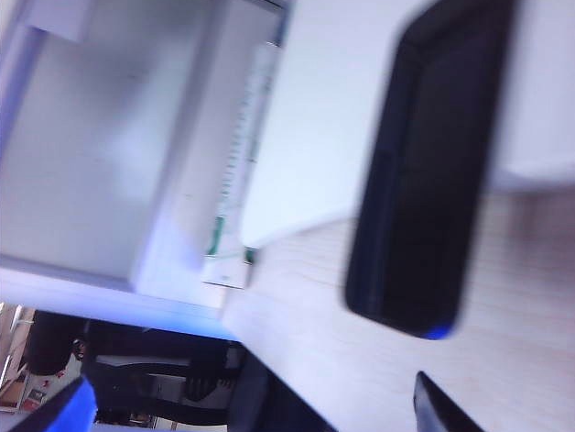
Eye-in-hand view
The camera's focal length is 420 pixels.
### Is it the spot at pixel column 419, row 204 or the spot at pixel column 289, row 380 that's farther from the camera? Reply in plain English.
The spot at pixel column 289, row 380, I'd say.

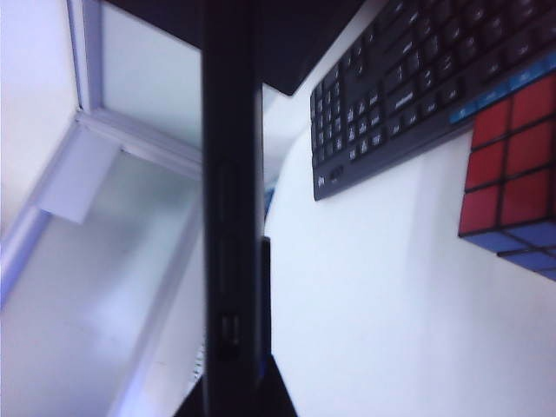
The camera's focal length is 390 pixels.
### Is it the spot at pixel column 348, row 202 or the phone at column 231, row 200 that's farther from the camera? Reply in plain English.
The spot at pixel column 348, row 202, I'd say.

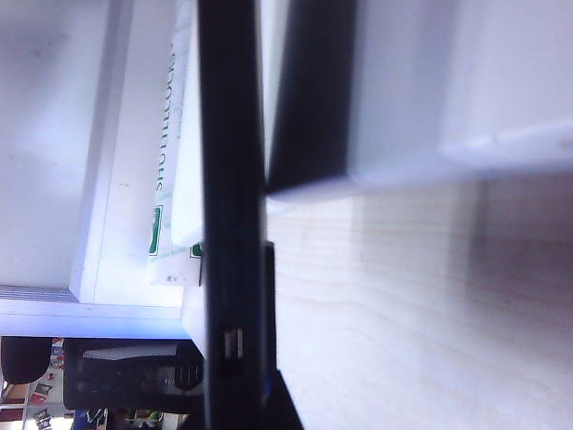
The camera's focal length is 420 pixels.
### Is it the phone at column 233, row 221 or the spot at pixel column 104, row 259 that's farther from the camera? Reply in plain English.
The spot at pixel column 104, row 259, I'd say.

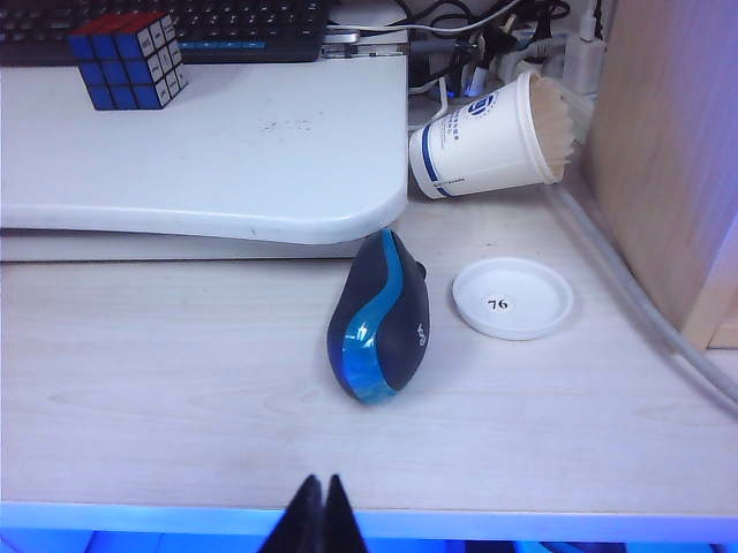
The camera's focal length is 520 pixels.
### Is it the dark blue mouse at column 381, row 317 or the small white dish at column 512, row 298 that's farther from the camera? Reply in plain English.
The small white dish, I'd say.

